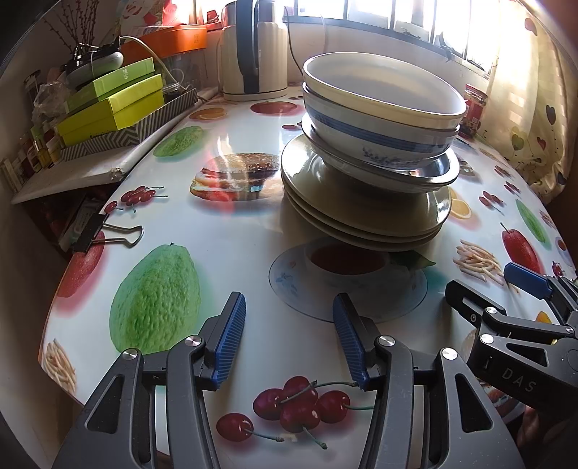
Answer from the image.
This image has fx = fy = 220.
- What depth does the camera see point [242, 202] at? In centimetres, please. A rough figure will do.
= 18
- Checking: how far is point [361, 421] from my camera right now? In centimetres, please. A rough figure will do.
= 8
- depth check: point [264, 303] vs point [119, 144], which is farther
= point [119, 144]
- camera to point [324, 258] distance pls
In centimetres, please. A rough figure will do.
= 15
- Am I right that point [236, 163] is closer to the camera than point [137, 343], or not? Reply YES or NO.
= NO
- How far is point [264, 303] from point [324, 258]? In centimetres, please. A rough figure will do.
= 5
